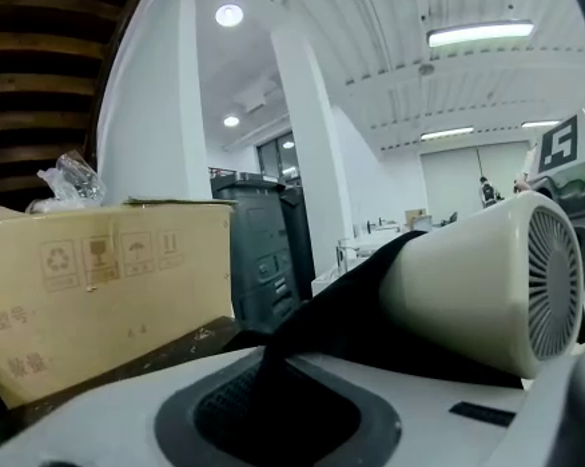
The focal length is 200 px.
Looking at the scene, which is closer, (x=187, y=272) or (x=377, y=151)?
(x=187, y=272)

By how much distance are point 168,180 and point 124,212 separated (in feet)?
1.648

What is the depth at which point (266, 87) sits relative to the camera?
3639mm

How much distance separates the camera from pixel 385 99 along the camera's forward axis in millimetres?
2847

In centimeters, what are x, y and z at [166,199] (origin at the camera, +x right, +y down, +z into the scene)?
(-21.9, -6.3, 31.1)

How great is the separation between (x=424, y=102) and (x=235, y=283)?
4045 mm

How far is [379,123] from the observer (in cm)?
361.9

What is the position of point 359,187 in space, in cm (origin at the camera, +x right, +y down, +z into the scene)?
(188.0, -128.8, 552.3)

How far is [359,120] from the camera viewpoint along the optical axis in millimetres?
3416

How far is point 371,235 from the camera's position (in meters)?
2.378

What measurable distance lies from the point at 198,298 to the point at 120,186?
1233mm

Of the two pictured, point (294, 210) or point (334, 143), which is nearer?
point (334, 143)

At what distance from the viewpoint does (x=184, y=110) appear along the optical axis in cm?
62.1

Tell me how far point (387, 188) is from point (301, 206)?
176.84 inches

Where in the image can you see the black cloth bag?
(355, 310)

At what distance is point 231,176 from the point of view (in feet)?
3.020

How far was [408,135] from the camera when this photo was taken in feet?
13.654
